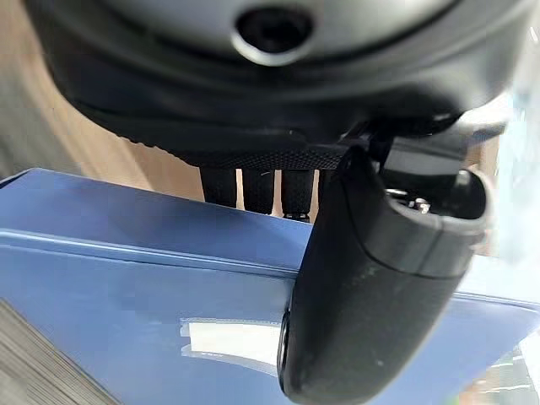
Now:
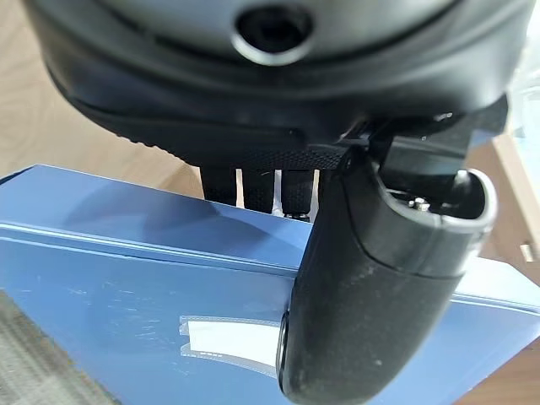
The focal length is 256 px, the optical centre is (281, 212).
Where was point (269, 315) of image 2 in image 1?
moved
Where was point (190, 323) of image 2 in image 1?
moved
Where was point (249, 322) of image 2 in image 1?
moved
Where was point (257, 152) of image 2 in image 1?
on the gripper
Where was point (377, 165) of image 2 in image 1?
on the gripper
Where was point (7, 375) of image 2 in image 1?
out of view
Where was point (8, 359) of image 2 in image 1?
out of view
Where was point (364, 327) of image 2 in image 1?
on the gripper
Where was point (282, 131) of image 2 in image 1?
on the gripper
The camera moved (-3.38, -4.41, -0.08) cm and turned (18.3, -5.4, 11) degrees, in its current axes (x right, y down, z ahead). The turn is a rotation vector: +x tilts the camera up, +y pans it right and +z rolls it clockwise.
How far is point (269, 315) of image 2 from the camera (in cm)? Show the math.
Match in image 1: it moved, so can't triangulate
Depth ≈ 10.3 cm
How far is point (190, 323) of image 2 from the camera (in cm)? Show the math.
Match in image 1: it moved, so can't triangulate
Depth ≈ 11.2 cm
